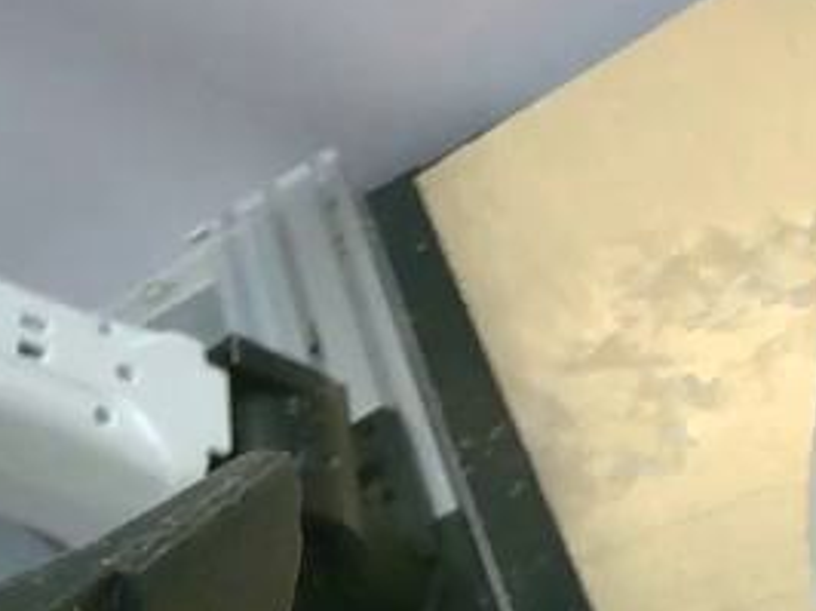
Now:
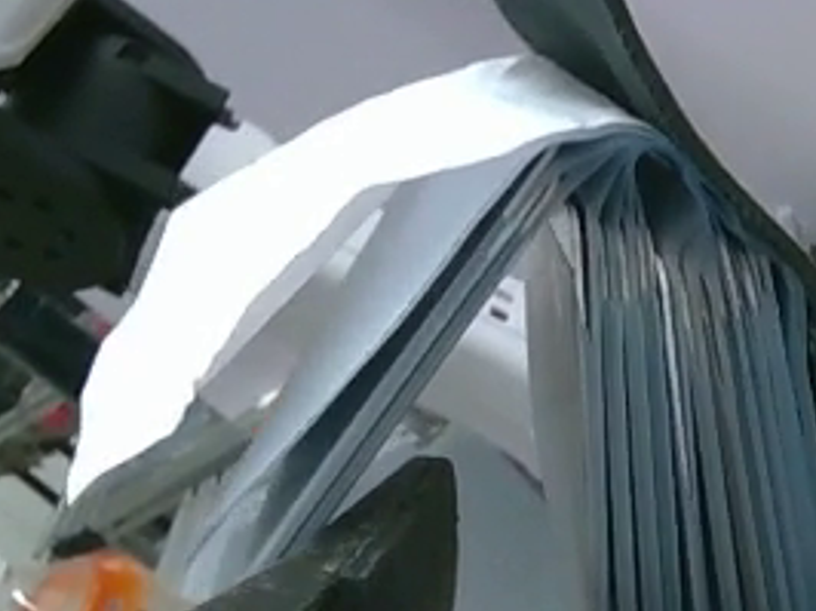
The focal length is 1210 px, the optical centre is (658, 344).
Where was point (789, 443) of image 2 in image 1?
moved
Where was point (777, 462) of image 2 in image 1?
moved
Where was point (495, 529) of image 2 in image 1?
hidden
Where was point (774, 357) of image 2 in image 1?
moved
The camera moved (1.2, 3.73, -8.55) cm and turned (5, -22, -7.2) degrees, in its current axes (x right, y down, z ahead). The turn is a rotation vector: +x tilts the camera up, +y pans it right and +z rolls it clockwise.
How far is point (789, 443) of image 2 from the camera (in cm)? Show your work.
Match in image 1: it moved, so can't triangulate
Depth: about 13.0 cm
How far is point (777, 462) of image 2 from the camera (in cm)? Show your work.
Match in image 1: it moved, so can't triangulate
Depth: about 13.0 cm
